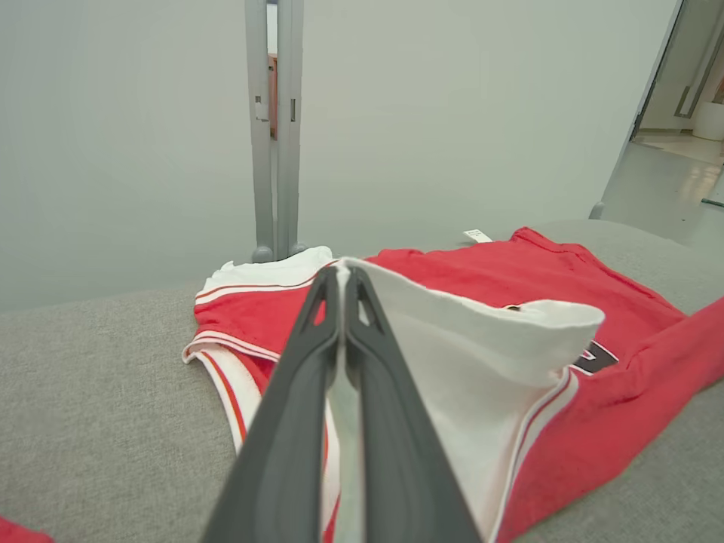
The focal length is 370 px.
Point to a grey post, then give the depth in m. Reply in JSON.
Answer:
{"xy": [287, 151], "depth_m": 0.615}

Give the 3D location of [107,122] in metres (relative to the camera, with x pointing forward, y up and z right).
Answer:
(0.478, 0.211, -0.359)

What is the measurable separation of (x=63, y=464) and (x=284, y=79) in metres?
0.56

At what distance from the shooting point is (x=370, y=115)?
65.6 centimetres

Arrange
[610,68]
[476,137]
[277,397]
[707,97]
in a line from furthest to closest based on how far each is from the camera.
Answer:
[707,97]
[610,68]
[476,137]
[277,397]

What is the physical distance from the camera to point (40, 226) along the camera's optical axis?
0.50 meters

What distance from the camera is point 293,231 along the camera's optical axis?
69.9 cm

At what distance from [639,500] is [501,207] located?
2.678 feet

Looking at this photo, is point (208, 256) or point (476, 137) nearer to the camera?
point (208, 256)

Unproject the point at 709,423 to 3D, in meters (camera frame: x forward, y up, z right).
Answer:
(0.260, -0.103, 0.234)

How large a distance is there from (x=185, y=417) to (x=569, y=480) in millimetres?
215

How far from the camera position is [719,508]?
0.686 feet

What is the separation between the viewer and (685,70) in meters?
3.21

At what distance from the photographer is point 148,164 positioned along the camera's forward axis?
1.735 feet

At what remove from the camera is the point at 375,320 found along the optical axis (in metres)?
0.09

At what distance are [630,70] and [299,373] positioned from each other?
1209mm

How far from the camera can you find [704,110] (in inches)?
132.55

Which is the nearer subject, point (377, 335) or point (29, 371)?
point (377, 335)
